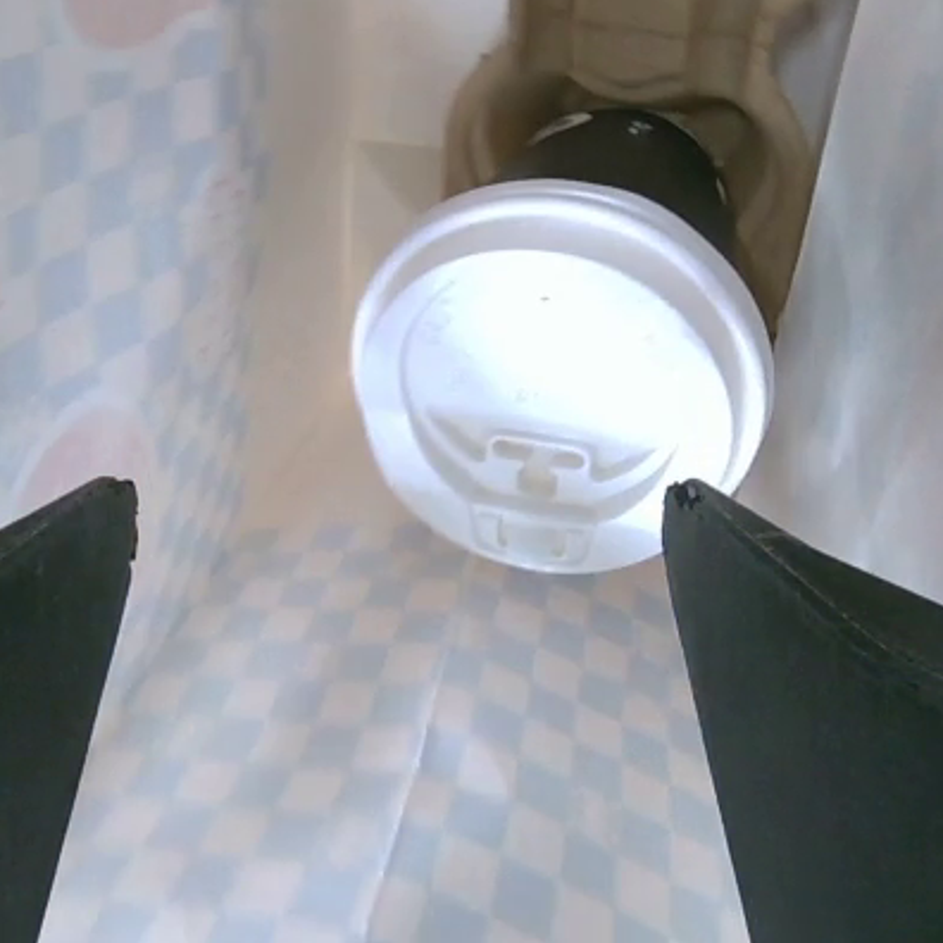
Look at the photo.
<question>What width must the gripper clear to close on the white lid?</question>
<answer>roughly 9.1cm</answer>
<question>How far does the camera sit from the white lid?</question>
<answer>roughly 19.0cm</answer>
